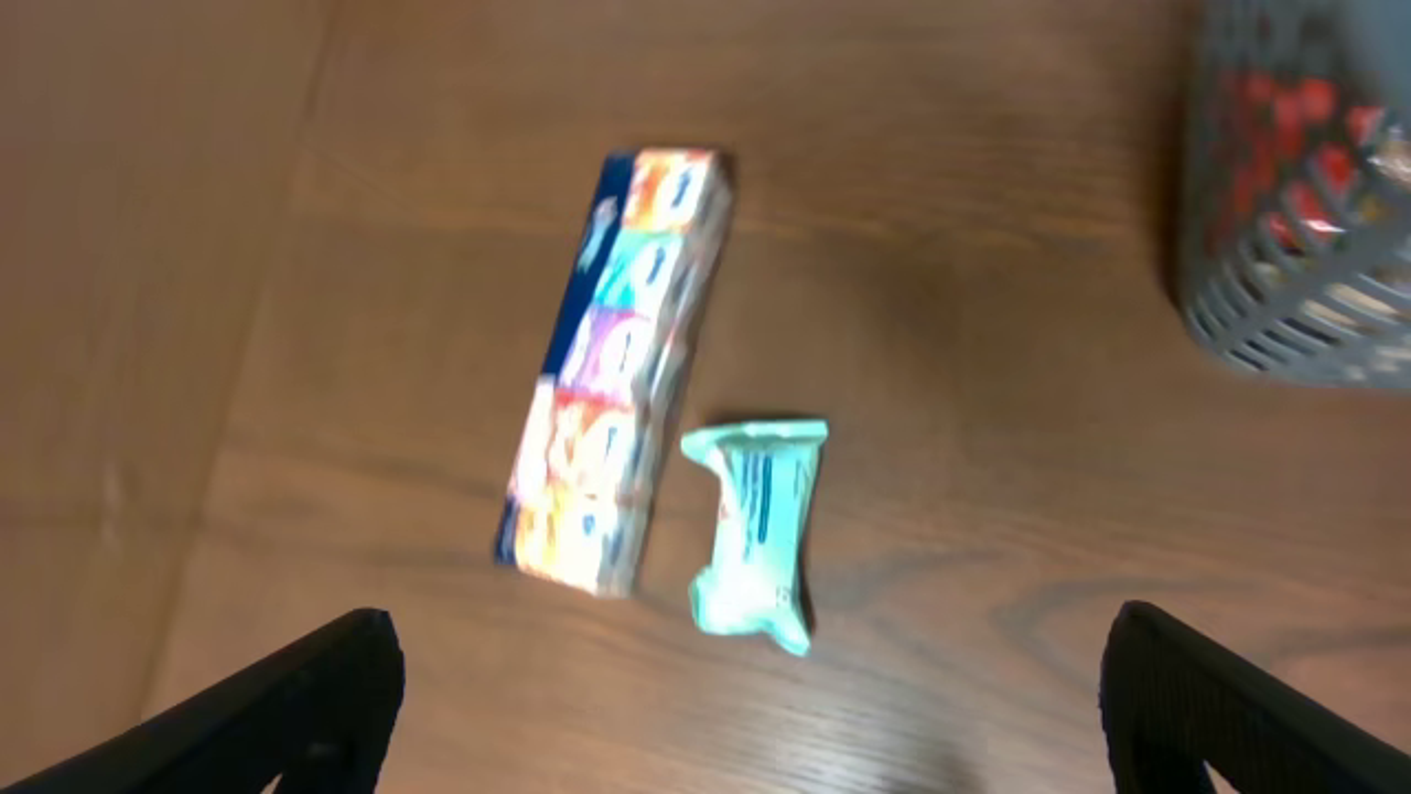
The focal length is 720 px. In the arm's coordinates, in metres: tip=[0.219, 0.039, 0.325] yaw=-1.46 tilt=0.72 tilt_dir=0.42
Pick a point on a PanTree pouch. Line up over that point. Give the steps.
PanTree pouch: at (757, 453)
Where the gripper would land: (862, 581)
Gap right in the picture: about -0.052 m
Gap up in the picture: about 0.071 m
Picture right, in the arm's axes = (cos(yaw), sin(yaw)) = (cos(-1.46), sin(-1.46)) = (0.111, -0.994)
Picture up, in the arm's axes = (-sin(yaw), cos(yaw)) = (0.994, 0.111)
Move = gap right * picture right + gap up * picture up = -0.052 * (0.111, -0.994) + 0.071 * (0.994, 0.111) = (0.065, 0.060) m
New position = tip + move = (0.219, 0.039) + (0.065, 0.060) = (0.284, 0.099) m
Length of the move = sqrt(0.065^2 + 0.060^2) = 0.088 m
Lined up already (within 0.02 m)? 0.088 >= 0.02, so no
